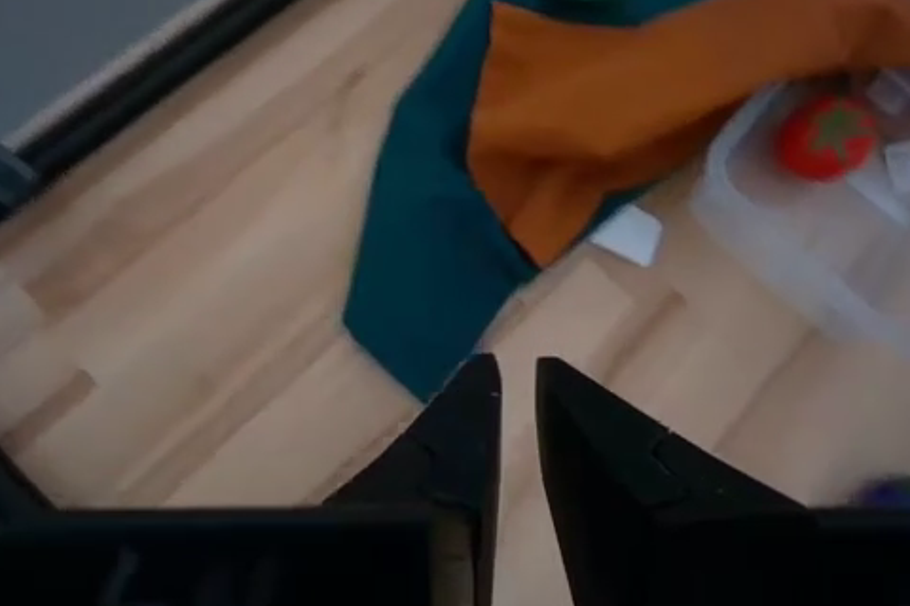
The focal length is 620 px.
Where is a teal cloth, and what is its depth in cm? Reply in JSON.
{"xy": [444, 267], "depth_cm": 35.5}
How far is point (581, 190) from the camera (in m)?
0.38
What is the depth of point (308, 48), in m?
0.40
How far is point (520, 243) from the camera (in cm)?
36.8
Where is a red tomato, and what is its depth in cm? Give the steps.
Position in the image: (827, 129)
Opposite edges: (807, 102), (843, 173)
Size in the image = sqrt((843 - 807)**2 + (173 - 102)**2) = 80 px
Physical size ~ 5.0 cm
Depth = focal length * physical size / size in the image = 620 * 5.0 / 80 = 38.8 cm
